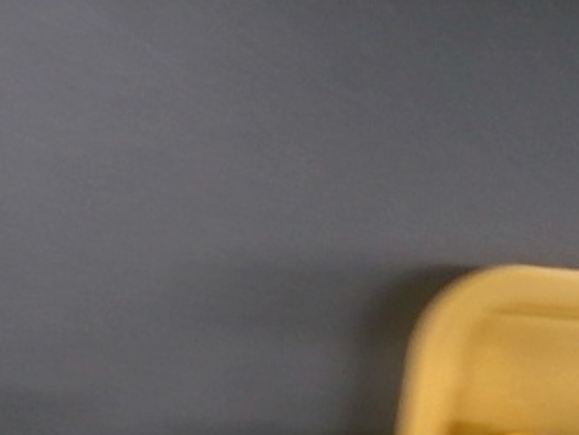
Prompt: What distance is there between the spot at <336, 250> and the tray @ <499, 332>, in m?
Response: It comes to 0.07 metres.

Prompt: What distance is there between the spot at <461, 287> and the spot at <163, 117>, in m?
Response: It comes to 0.13 metres.

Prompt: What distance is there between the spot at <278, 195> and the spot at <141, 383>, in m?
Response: It comes to 0.10 metres.

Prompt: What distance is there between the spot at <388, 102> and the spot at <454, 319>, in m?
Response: It comes to 0.09 metres.

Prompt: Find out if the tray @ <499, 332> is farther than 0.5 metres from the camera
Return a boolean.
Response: False

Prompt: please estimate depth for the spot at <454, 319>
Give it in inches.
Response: Roughly 11 inches.

